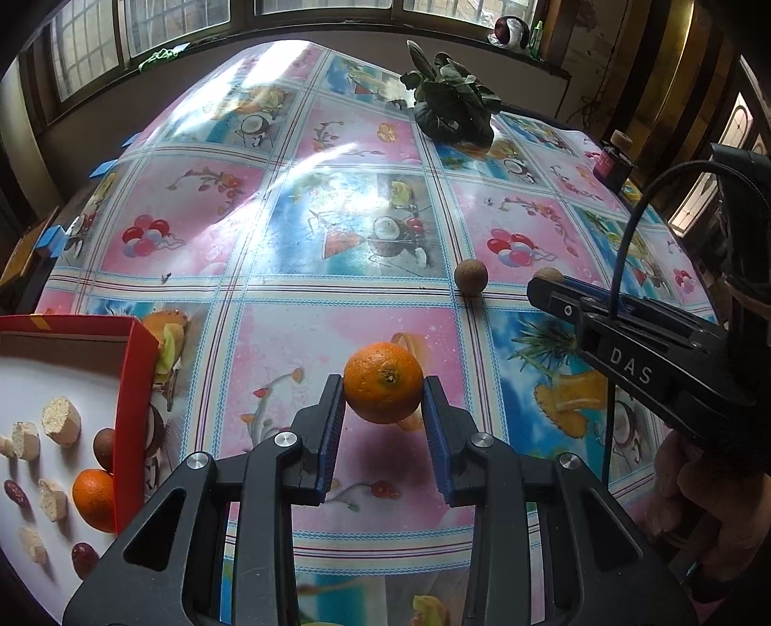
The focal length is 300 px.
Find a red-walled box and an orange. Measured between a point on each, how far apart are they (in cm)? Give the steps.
Red-walled box: at (130, 385), depth ≈ 10.8 cm
Orange: at (383, 383), depth ≈ 10.8 cm
Difference across the image ≈ 12.9 cm
Depth difference = 10.8 - 10.8 = 0.0 cm
Straight-line distance = √(difference across the image² + depth difference²) = √(12.9² + 0.0²) = 12.9 cm
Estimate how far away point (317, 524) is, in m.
0.11
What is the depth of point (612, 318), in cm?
10.2
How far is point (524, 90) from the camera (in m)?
0.91
